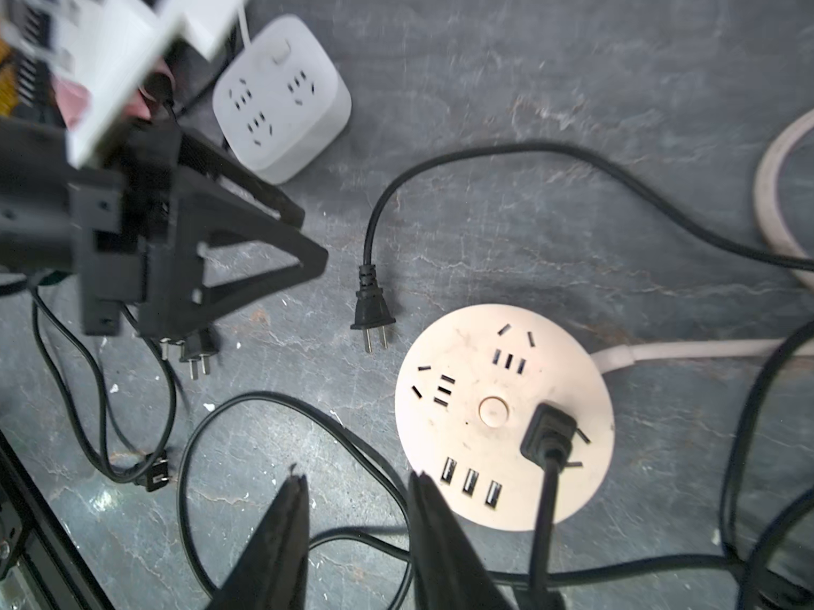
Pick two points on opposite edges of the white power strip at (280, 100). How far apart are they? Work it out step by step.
Actual span ~ 10.4 cm
Endpoints: (236, 57), (326, 146)
Apparent span = sqrt((326 - 236)**2 + (146 - 57)**2) = 127 px
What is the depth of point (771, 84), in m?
0.186
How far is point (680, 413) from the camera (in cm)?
18.4
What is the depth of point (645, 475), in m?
0.186
